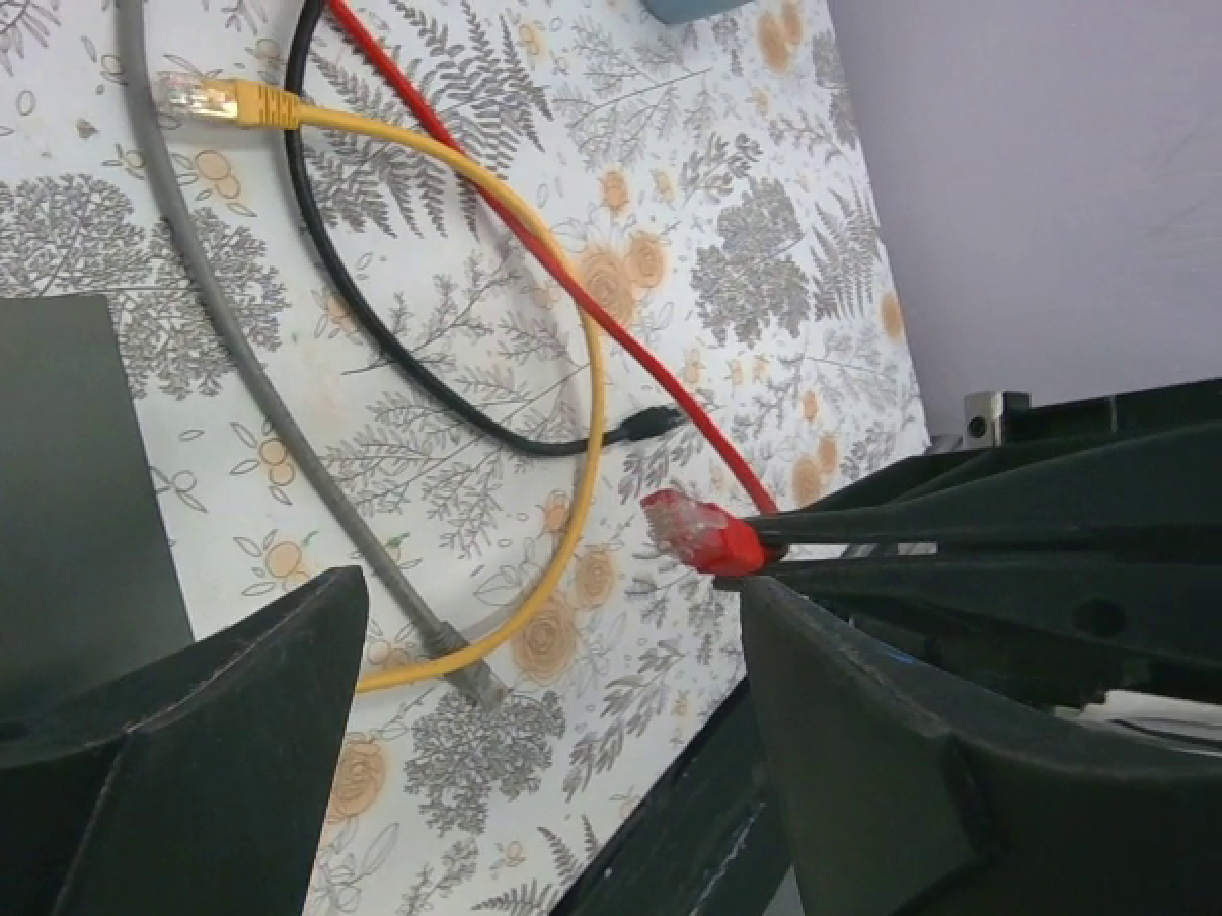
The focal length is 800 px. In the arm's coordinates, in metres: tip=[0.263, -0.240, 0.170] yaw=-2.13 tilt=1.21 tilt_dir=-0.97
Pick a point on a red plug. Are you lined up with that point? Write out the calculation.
Red plug: pixel (702, 536)
Where the gripper would land if lowered vertically: (211, 599)
Offset right in the image ≈ 0.024 m
Offset up in the image ≈ 0.010 m
Image right, in the arm's axes = (cos(yaw), sin(yaw)) = (cos(-2.13), sin(-2.13)) = (-0.531, -0.848)
Image up, in the arm's axes = (-sin(yaw), cos(yaw)) = (0.848, -0.531)
Move = offset right × image right + offset up × image up = 0.024 × (-0.531, -0.848) + 0.010 × (0.848, -0.531) = (-0.004, -0.026) m
Target = tip + move = (0.263, -0.240) + (-0.004, -0.026) = (0.259, -0.266) m
Length of the move = √((-0.004)² + (-0.026)²) = 0.026 m
Lined up (within 0.02 m)? 0.026 ≥ 0.02, so no
